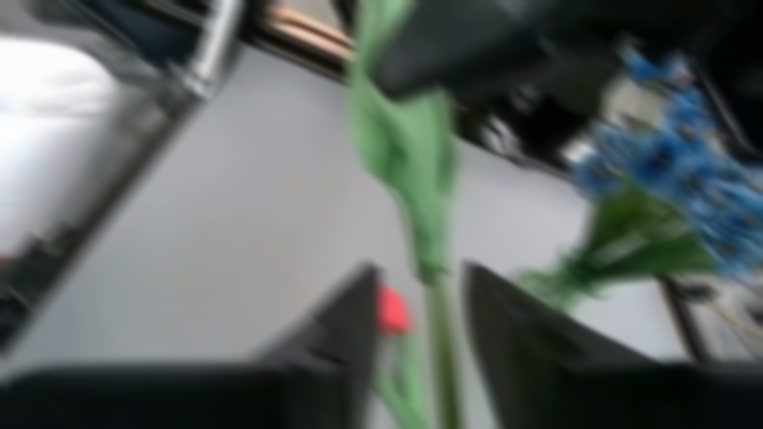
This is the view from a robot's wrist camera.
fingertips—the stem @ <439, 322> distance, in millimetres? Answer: 23 mm
